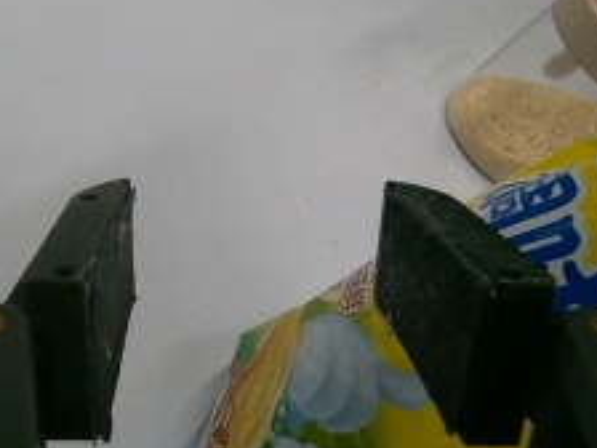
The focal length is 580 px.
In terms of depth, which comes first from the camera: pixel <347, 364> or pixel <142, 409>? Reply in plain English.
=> Pixel <347, 364> is nearer the lens.
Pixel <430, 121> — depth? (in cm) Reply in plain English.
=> 34.3 centimetres from the camera.
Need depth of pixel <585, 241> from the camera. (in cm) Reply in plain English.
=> Maybe 11.2 centimetres.
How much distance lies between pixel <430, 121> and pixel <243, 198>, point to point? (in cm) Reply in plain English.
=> That's roughly 14.5 centimetres.
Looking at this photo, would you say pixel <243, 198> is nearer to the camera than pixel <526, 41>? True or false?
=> True.
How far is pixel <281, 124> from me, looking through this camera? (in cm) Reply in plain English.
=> I'd estimate 27.9 centimetres.
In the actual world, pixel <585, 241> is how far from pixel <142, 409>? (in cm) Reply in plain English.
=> roughly 13.4 centimetres
